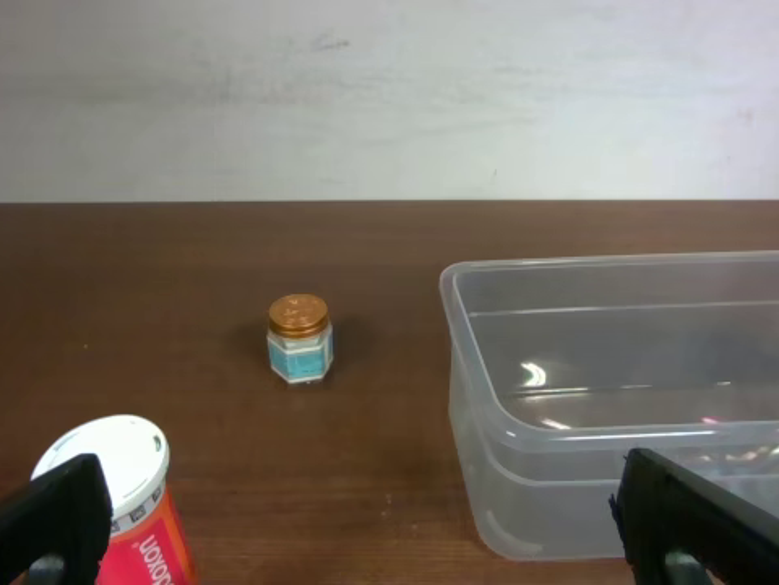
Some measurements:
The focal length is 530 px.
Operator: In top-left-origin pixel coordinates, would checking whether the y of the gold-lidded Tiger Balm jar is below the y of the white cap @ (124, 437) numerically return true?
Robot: yes
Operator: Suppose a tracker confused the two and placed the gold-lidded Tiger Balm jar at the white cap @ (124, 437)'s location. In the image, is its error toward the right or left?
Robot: left
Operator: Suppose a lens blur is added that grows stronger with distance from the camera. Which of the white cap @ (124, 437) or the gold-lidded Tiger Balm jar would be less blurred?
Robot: the white cap
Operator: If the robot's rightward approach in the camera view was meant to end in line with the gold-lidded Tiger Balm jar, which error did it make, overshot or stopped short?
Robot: overshot
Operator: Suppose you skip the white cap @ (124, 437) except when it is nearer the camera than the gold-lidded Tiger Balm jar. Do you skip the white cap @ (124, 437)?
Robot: no
